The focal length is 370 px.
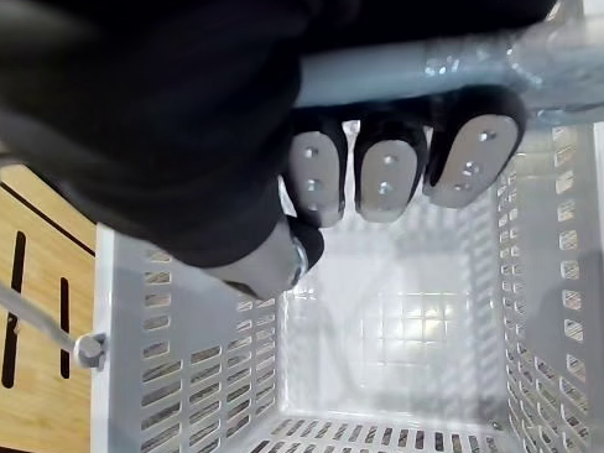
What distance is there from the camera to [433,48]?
0.068m

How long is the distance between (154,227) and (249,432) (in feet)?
0.968

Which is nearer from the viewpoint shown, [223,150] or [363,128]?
[223,150]

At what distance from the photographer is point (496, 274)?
1.050 ft

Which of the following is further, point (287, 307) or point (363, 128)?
point (287, 307)

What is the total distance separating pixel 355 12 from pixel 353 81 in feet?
0.042

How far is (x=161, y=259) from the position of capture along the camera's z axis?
0.238 meters

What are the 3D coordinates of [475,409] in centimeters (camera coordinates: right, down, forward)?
(14.8, 15.6, 30.9)

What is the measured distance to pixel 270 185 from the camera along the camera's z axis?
2.96 inches

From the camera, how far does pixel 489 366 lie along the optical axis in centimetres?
31.1

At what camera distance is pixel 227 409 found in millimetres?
289

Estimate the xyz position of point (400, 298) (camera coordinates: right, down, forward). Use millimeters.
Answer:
(93, 68, 345)

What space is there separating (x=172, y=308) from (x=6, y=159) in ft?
0.582

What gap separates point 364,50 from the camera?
7.1cm

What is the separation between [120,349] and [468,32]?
0.217 metres

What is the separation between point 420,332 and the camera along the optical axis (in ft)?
1.102

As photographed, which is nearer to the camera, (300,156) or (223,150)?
(223,150)
